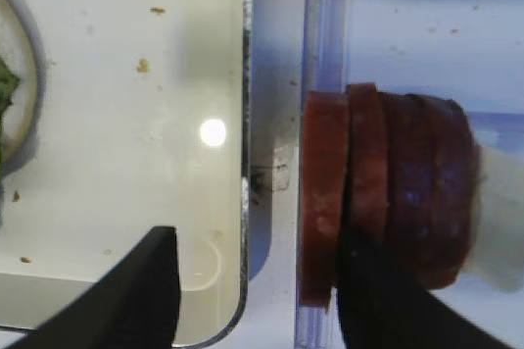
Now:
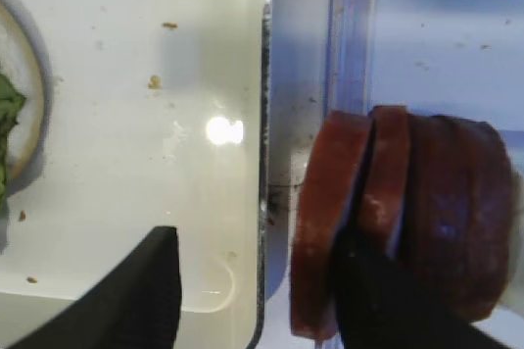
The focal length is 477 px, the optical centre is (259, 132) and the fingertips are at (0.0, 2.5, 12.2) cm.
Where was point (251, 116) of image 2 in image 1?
[234, 97]
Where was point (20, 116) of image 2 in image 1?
[14, 96]
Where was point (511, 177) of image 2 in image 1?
[473, 149]
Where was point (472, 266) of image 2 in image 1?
[435, 231]
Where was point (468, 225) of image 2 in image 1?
[431, 192]
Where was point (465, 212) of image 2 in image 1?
[429, 179]
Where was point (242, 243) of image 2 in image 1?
[227, 222]
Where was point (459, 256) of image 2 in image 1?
[424, 221]
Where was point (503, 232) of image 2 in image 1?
[465, 200]
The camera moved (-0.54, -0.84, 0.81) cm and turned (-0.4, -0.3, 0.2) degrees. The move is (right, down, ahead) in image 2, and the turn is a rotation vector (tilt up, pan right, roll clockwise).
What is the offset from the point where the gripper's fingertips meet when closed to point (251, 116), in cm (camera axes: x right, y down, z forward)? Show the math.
In image 1: (234, 97)
Lens distortion: small
Corrected for the turn = (234, 97) rotated by (0.4, 0.3, -0.2) degrees = (236, 94)
Disparity in y = 94 - 116 = -22 px
Pixels from centre = 94 - 132 = -38 px
Depth = (focal length * move down - pixels from centre * move ahead) / disparity = (477 * (-0.84) - (-38) * 0.81) / (-22) = (-400.68 - (-30.78)) / (-22) = -369.9 / (-22) = 16.8 cm
Right of the camera = (x - centre x) * depth / focal length = (251 - 259) * 16.8 / 477 = -0.3 cm
Down from the camera = (y - centre y) * depth / focal length = (116 - 132) * 16.8 / 477 = -0.6 cm
Offset = (right, down, depth) - fingertips = (-0.3, -0.6, 16.8) - (0.0, 2.5, 12.2) = (-0.3, -3.1, 4.6) cm
Between the fingers? no
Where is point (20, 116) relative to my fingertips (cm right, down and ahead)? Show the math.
In image 1: (14, 96)
Lens distortion: small
Corrected for the turn = (14, 96) rotated by (0.4, 0.3, -0.2) degrees = (17, 94)
Disparity in y = 94 - 116 = -22 px
Pixels from centre = 94 - 132 = -38 px
Depth = (focal length * move down - pixels from centre * move ahead) / disparity = (477 * (-0.84) - (-38) * 0.81) / (-22) = (-400.68 - (-30.78)) / (-22) = -369.9 / (-22) = 16.8 cm
Right of the camera = (x - centre x) * depth / focal length = (20 - 259) * 16.8 / 477 = -8.4 cm
Down from the camera = (y - centre y) * depth / focal length = (116 - 132) * 16.8 / 477 = -0.6 cm
Offset = (right, down, depth) - fingertips = (-8.4, -0.6, 16.8) - (0.0, 2.5, 12.2) = (-8.4, -3.1, 4.6) cm
Between the fingers? no
